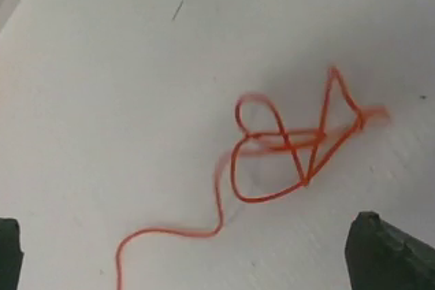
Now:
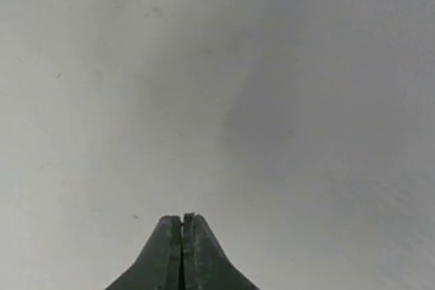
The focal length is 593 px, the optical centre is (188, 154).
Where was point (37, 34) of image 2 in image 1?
[246, 107]
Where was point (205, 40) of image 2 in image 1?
[374, 161]
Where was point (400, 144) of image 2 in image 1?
out of view
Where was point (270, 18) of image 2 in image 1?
[429, 164]
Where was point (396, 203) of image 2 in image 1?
out of view
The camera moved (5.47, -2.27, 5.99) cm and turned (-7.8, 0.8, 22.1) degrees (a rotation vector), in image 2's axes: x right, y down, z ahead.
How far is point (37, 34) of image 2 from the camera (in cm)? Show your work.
Same point in image 1: (246, 107)
Lens distortion: small
Corrected for the turn = (246, 107) rotated by (7.8, -0.8, -22.1) degrees = (201, 9)
Parallax in x = 201 − 37 = 164 px
Pixels from centre = 201 − 188 = 13 px
Depth = (focal length × move right − pixels from centre × move ahead) ÷ parallax = (593 × 5.47 − 13 × 5.99) ÷ 164 = (3243.71 − 77.87) ÷ 164 = 3165.84 ÷ 164 = 19.3 cm
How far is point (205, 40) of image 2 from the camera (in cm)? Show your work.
Same point in image 1: (374, 161)
Lens distortion: small
Corrected for the turn = (374, 161) rotated by (7.8, -0.8, -22.1) degrees = (341, 12)
Parallax in x = 341 − 205 = 136 px
Pixels from centre = 341 − 188 = 153 px
Depth = (focal length × move right − pixels from centre × move ahead) ÷ parallax = (593 × 5.47 − 153 × 5.99) ÷ 136 = (3243.71 − 916.47) ÷ 136 = 2327.24 ÷ 136 = 17.1 cm
